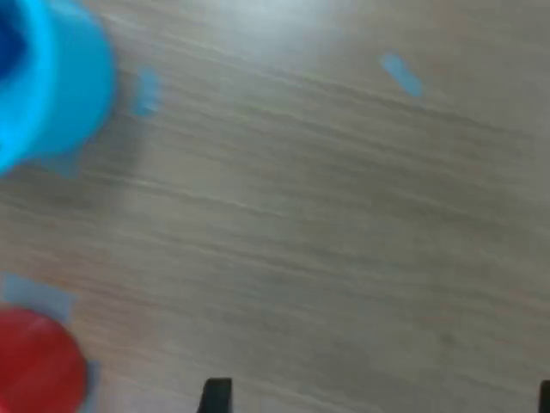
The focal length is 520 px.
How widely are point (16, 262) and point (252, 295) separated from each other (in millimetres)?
135

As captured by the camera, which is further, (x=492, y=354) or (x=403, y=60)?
(x=492, y=354)

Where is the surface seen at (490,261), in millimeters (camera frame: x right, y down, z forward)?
(106, 26, 260)

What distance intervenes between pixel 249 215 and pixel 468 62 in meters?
0.13

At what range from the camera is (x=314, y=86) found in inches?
10.10

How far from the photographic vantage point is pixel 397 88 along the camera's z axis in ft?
0.82

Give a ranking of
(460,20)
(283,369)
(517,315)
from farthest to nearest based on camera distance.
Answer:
(283,369), (517,315), (460,20)

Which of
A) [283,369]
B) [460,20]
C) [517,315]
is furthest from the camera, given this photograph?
[283,369]

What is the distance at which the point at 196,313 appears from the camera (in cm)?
28.9

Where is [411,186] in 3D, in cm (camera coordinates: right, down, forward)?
(6.7, -1.1, 25.9)

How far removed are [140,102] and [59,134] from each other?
0.05 metres

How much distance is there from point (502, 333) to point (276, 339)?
115 millimetres

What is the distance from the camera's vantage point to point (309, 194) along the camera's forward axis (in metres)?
0.27

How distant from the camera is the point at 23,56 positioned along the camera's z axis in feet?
0.89

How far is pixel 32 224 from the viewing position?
293 mm

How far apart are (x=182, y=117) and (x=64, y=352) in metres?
0.14

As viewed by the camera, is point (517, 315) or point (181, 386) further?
point (181, 386)

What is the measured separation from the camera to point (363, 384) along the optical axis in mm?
282

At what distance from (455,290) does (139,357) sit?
175mm

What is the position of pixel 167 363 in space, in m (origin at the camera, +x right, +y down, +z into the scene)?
(-0.060, 0.087, 0.297)

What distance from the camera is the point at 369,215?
26.4 cm

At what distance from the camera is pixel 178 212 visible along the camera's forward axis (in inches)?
10.99

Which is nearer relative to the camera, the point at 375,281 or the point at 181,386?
the point at 375,281
